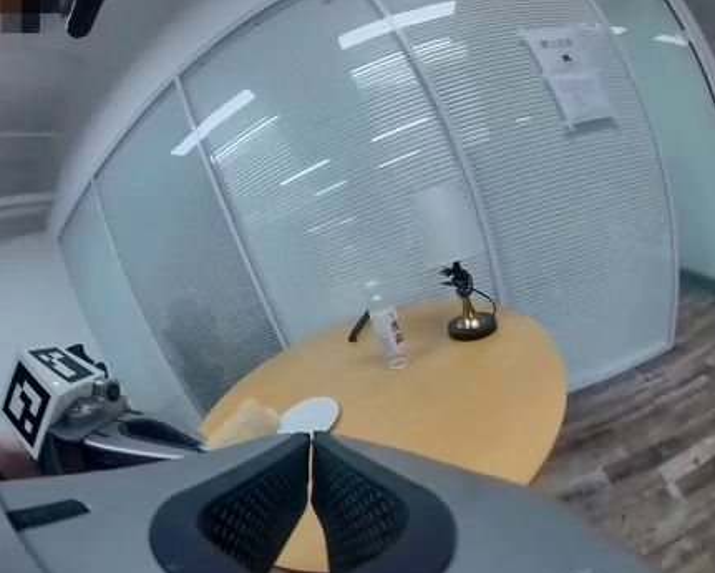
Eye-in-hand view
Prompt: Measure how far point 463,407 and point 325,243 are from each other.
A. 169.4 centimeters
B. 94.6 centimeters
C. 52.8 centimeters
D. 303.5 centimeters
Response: B. 94.6 centimeters

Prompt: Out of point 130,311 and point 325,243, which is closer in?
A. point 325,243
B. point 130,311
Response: A. point 325,243

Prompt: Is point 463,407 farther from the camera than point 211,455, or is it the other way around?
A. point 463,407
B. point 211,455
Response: A. point 463,407

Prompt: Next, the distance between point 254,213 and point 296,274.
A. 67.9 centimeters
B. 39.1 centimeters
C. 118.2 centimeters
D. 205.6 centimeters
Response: B. 39.1 centimeters

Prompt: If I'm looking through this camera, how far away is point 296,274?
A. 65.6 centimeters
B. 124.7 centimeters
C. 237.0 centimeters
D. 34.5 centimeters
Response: B. 124.7 centimeters

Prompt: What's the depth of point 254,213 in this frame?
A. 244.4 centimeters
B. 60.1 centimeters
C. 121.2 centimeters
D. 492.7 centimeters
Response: C. 121.2 centimeters

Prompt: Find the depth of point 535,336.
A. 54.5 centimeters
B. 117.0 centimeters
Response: A. 54.5 centimeters

